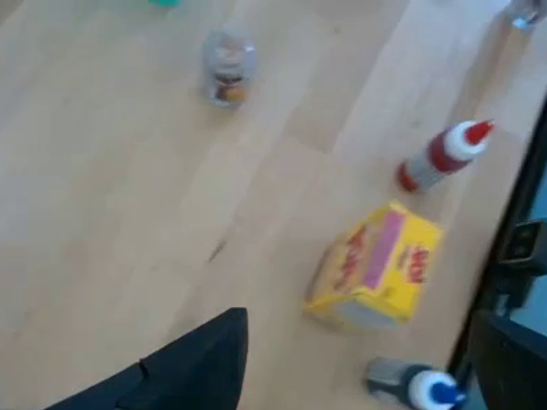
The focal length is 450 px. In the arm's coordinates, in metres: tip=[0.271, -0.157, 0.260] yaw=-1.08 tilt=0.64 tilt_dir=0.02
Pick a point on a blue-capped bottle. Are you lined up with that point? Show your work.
Blue-capped bottle: at (416, 388)
Spot straight below the gripper: (225, 341)
Gap right in the image ≈ 0.119 m
Gap up in the image ≈ -0.033 m
Image right, in the arm's axes = (cos(yaw), sin(yaw)) = (cos(-1.08), sin(-1.08)) = (0.471, -0.882)
Image up, in the arm's axes = (-sin(yaw), cos(yaw)) = (0.882, 0.471)
Move = gap right × image right + gap up × image up = 0.119 × (0.471, -0.882) + (-0.033) × (0.882, 0.471) = (0.027, -0.121) m
New position = tip + move = (0.271, -0.157) + (0.027, -0.121) = (0.298, -0.278) m
Distance to move = √(0.027² + (-0.121)²) = 0.124 m
Lined up (within 0.02 m)? 0.124 ≥ 0.02, so no
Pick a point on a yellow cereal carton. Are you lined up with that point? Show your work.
Yellow cereal carton: at (373, 262)
Spot straight below the gripper: (225, 341)
Gap right in the image ≈ 0.072 m
Gap up in the image ≈ 0.045 m
Image right, in the arm's axes = (cos(yaw), sin(yaw)) = (cos(-1.08), sin(-1.08)) = (0.471, -0.882)
Image up, in the arm's axes = (-sin(yaw), cos(yaw)) = (0.882, 0.471)
Move = gap right × image right + gap up × image up = 0.072 × (0.471, -0.882) + 0.045 × (0.882, 0.471) = (0.074, -0.042) m
New position = tip + move = (0.271, -0.157) + (0.074, -0.042) = (0.345, -0.199) m
Distance to move = √(0.074² + (-0.042)²) = 0.085 m
Lined up (within 0.02 m)? 0.085 ≥ 0.02, so no
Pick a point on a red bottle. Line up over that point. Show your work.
Red bottle: at (443, 157)
Spot straight below the gripper: (225, 341)
Gap right in the image ≈ 0.158 m
Gap up in the image ≈ 0.145 m
Image right, in the arm's axes = (cos(yaw), sin(yaw)) = (cos(-1.08), sin(-1.08)) = (0.471, -0.882)
Image up, in the arm's axes = (-sin(yaw), cos(yaw)) = (0.882, 0.471)
Move = gap right × image right + gap up × image up = 0.158 × (0.471, -0.882) + 0.145 × (0.882, 0.471) = (0.202, -0.071) m
New position = tip + move = (0.271, -0.157) + (0.202, -0.071) = (0.473, -0.228) m
Distance to move = √(0.202² + (-0.071)²) = 0.214 m
Lined up before the move (within 0.02 m)? 0.214 ≥ 0.02, so no
